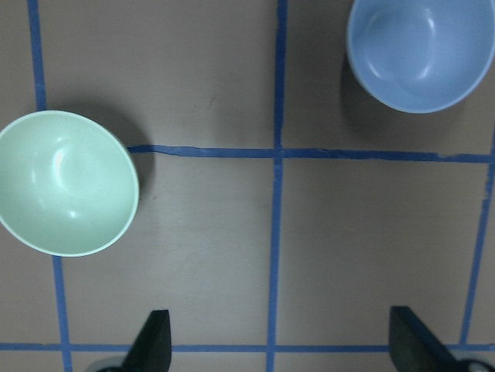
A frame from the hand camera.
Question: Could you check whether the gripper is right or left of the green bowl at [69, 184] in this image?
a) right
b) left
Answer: a)

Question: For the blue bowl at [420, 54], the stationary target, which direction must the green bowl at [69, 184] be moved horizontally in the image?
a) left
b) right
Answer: b)

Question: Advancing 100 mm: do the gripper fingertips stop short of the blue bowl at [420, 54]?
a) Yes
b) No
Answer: a)

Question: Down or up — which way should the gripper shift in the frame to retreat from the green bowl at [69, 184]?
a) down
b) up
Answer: a)

